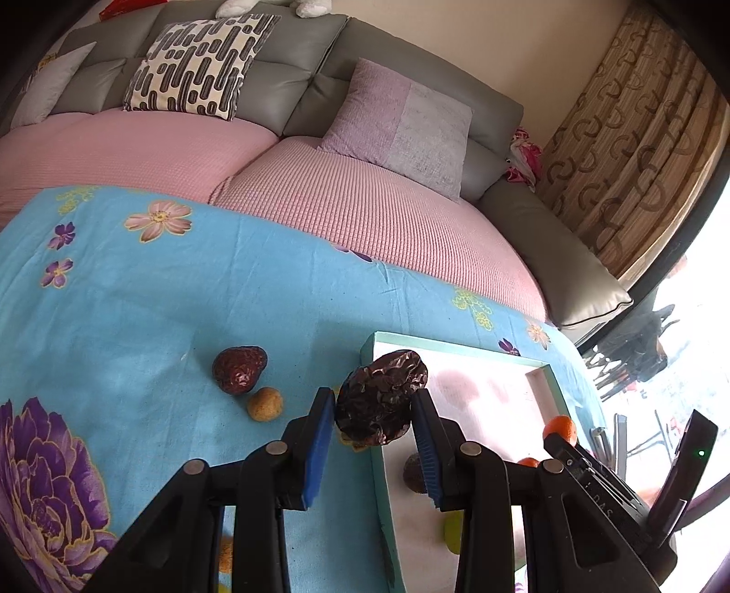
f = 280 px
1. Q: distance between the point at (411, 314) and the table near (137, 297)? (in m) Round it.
0.28 metres or so.
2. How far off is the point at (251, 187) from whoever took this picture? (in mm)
371 millimetres or so.
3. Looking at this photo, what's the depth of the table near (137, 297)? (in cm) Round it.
Somewhere near 18 centimetres.
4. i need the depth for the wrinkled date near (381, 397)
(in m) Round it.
Roughly 0.11 metres from the viewpoint.
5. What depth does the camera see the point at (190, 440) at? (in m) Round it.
The camera is 0.14 metres from the point at (190, 440).
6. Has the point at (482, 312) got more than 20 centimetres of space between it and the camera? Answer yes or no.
Yes
